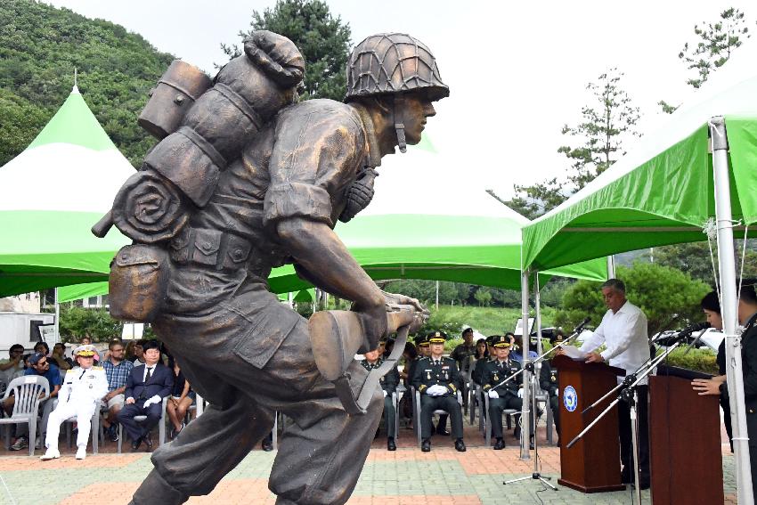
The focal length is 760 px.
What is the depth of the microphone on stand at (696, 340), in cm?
498.4
